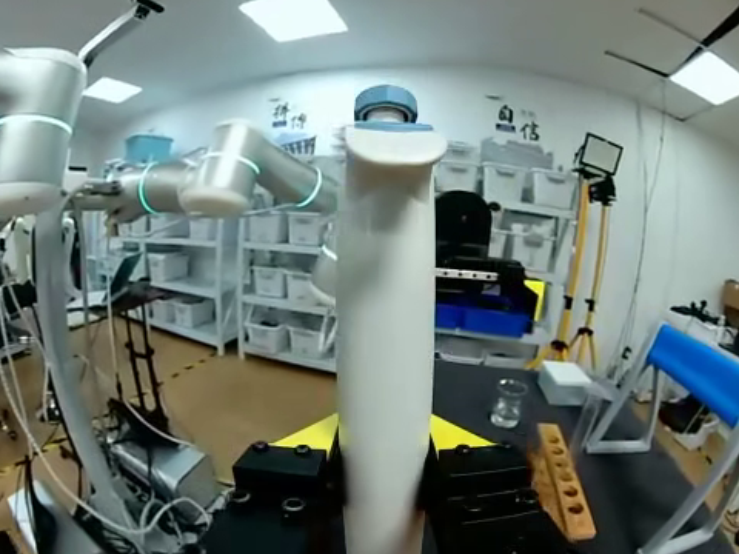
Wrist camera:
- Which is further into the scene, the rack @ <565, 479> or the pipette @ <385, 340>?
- the rack
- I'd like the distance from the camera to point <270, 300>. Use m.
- 2.363 metres
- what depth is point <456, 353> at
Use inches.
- 84.8 inches
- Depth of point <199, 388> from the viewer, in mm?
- 1947 millimetres
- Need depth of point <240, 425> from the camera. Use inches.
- 63.8 inches
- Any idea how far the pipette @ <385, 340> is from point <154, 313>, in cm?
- 362.3 centimetres
